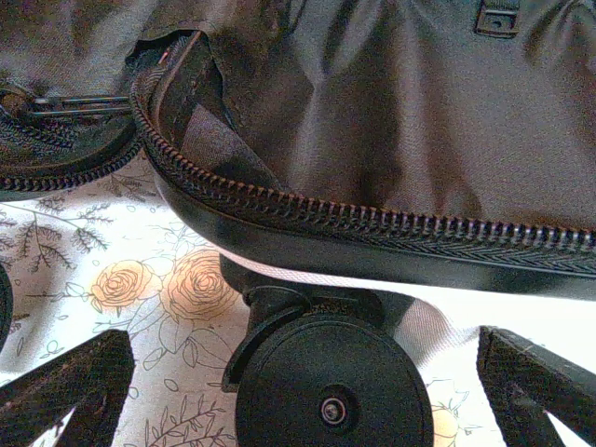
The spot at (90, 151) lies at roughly 10 centimeters from the camera.
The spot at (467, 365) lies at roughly 15 centimeters from the camera.
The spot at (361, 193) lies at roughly 19 centimeters from the camera.
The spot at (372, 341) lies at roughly 11 centimeters from the camera.
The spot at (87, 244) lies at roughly 19 centimeters from the camera.
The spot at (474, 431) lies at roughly 13 centimeters from the camera.
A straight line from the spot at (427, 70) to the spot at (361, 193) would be 11 centimeters long.
